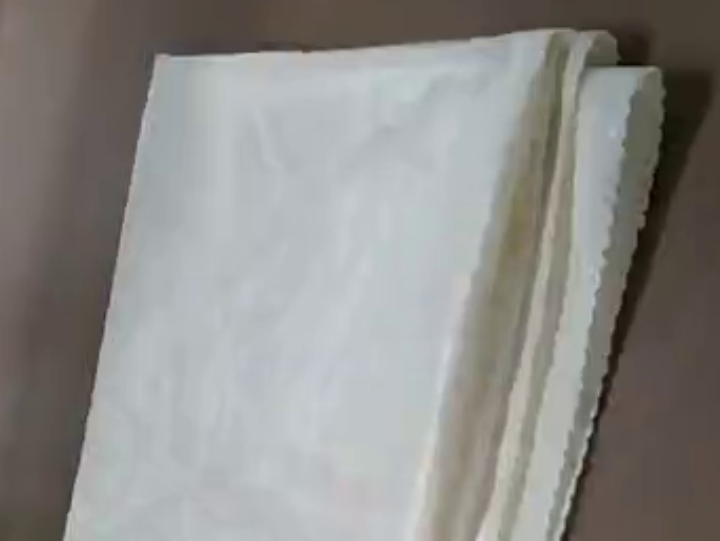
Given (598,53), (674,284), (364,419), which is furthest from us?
(364,419)

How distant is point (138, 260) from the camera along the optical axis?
54.0 cm

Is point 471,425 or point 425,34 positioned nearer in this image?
point 471,425

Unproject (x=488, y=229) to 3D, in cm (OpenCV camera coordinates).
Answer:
(4.7, -1.5, 31.0)

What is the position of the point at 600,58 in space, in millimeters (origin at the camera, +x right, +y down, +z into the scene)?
(83, -73, 293)

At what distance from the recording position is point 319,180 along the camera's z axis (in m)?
0.401

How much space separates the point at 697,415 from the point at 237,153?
295 millimetres

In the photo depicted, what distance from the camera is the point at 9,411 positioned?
2.357 feet

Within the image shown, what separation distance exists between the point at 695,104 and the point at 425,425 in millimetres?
149

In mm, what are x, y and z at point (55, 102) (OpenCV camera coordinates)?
(-272, -150, 722)

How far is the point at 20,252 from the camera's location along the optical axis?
74.3 cm

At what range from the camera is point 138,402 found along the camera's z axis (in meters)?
0.529

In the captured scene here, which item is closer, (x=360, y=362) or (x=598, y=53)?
(x=598, y=53)

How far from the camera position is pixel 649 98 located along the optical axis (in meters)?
0.273

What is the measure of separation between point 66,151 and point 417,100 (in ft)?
1.416

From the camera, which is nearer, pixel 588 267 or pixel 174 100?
pixel 588 267

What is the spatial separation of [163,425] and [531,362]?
0.917 ft

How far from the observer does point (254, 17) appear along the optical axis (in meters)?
0.483

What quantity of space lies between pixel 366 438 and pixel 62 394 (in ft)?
1.217

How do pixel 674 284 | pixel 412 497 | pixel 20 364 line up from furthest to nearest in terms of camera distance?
1. pixel 20 364
2. pixel 412 497
3. pixel 674 284

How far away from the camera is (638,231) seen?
0.280 metres

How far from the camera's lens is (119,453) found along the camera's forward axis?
53.9 cm

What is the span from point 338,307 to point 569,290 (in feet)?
0.394
